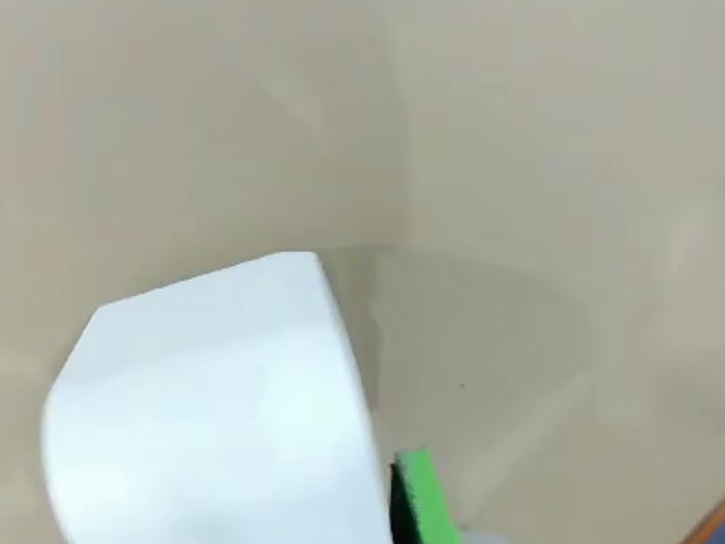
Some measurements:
greater camera distance (the point at (x=103, y=245), the point at (x=564, y=469)) ... the point at (x=564, y=469)
distance camera to the point at (x=369, y=78) ... 5.8 inches
camera range to the point at (x=151, y=41) ... 5.3 inches
